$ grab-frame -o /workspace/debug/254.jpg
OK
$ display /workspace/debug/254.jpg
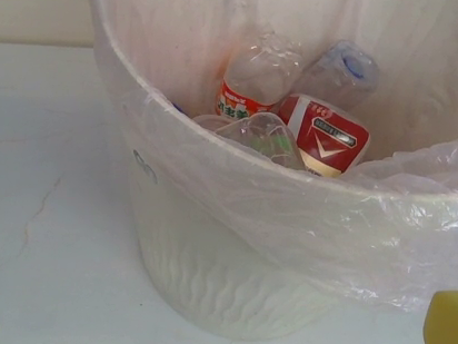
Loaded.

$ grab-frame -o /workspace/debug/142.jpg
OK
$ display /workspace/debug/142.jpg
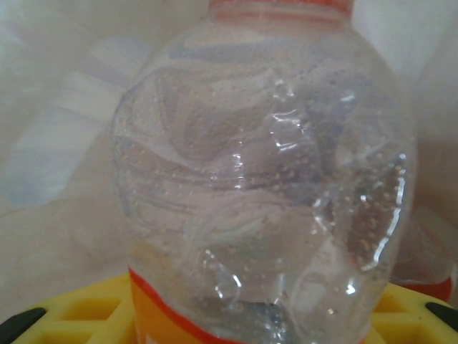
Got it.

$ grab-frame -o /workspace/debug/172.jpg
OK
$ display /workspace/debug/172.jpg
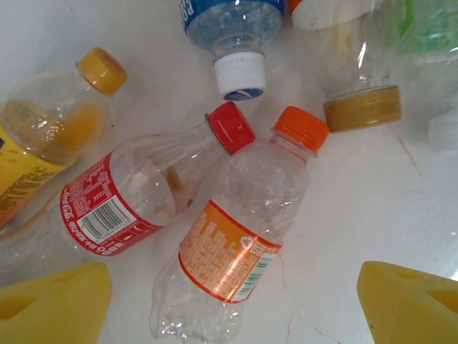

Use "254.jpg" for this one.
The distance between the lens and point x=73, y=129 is 523 mm.
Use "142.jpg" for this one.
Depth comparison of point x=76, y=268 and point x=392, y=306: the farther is point x=76, y=268.
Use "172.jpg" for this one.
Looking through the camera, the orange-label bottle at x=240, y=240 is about 147 mm away.
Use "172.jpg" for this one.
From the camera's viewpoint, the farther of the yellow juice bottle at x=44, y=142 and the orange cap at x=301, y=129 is the yellow juice bottle.
